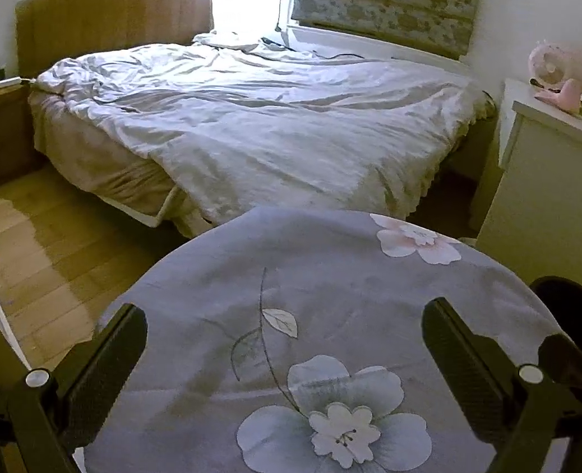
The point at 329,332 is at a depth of 0.4 m.
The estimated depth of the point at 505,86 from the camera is 1.5 m.
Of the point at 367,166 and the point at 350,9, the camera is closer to the point at 367,166.
